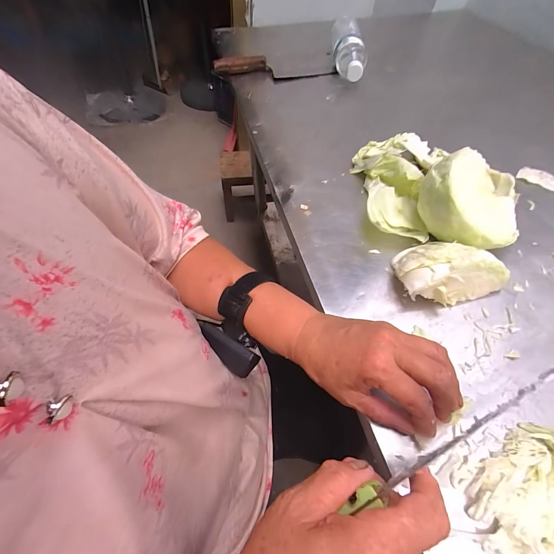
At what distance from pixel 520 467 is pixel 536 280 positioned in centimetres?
23.7

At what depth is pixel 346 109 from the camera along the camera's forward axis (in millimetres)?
582

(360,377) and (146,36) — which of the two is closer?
(360,377)

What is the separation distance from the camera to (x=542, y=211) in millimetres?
435

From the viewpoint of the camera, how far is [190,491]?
0.805 feet

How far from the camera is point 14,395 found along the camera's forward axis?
130 millimetres

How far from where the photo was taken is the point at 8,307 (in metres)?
0.143

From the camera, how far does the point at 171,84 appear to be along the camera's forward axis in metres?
2.198

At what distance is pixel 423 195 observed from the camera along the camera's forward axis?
35.6cm

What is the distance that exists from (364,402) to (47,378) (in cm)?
22.3

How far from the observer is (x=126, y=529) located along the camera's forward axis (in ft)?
0.579

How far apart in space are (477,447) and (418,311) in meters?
0.134

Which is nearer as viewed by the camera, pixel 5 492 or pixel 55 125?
pixel 5 492

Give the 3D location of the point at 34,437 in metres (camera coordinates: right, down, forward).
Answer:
(-0.119, 0.079, 0.143)

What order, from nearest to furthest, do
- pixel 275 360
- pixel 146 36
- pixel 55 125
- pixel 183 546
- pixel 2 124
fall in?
pixel 2 124 → pixel 55 125 → pixel 183 546 → pixel 275 360 → pixel 146 36

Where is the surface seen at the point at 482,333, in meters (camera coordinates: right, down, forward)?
(0.222, 0.060, 0.313)

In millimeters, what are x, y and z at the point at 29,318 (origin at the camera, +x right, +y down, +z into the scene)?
(-128, 21, 150)

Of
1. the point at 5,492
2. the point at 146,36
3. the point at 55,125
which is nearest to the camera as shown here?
the point at 5,492

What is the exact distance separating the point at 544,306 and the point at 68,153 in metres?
0.488

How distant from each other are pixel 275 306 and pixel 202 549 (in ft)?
0.709

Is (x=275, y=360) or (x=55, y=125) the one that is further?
(x=275, y=360)

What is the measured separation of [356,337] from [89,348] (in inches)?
7.53

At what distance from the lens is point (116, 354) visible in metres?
0.192
